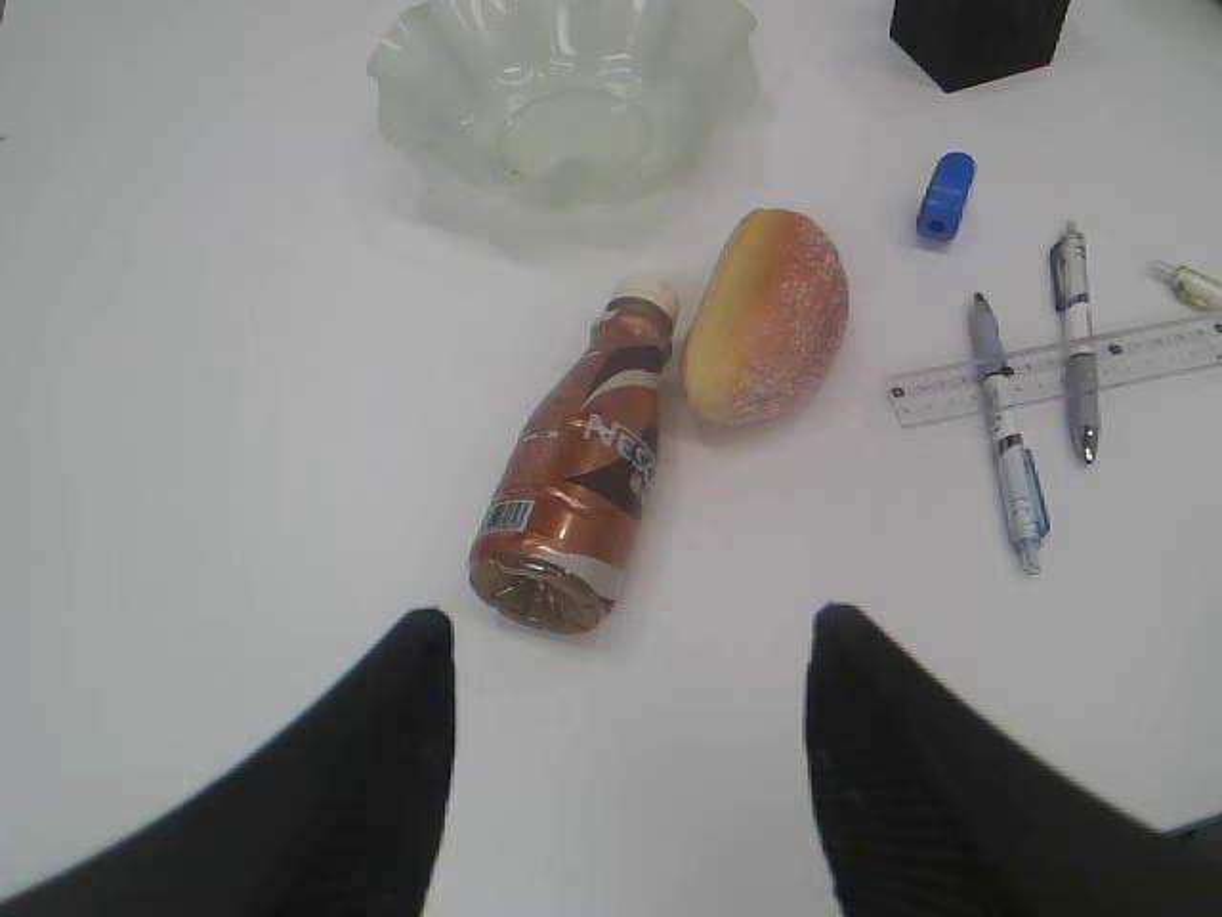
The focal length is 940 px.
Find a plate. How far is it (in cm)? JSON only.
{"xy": [566, 85], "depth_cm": 59.2}
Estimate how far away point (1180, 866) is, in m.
0.066
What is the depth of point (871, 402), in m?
0.427
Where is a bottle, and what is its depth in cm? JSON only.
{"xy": [585, 467], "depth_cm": 35.0}
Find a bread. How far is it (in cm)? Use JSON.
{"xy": [768, 319], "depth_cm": 39.0}
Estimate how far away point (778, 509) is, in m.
0.397
